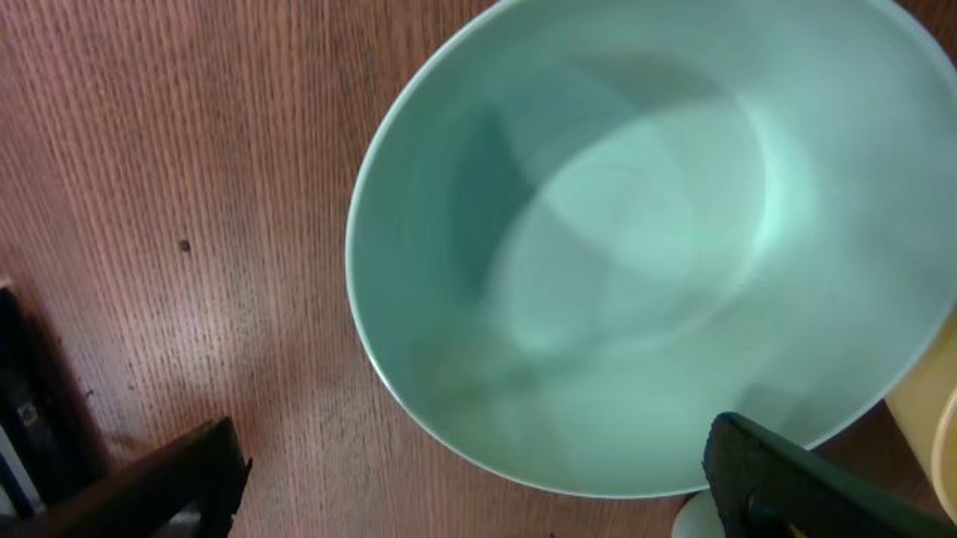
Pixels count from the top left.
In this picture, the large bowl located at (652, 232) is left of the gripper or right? right
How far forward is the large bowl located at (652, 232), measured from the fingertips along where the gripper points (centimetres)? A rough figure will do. about 6cm
